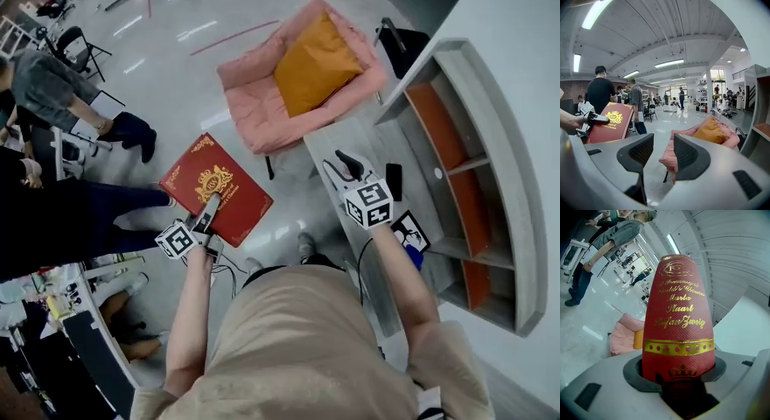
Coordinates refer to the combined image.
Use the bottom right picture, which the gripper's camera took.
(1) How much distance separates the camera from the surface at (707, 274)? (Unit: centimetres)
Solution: 167.0
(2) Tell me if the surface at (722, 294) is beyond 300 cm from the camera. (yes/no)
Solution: No.
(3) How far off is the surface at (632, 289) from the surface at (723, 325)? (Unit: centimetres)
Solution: 380.5
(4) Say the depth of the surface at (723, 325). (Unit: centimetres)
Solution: 58.5
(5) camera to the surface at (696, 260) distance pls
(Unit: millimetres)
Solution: 1639
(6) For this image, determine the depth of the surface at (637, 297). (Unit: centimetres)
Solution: 293.5
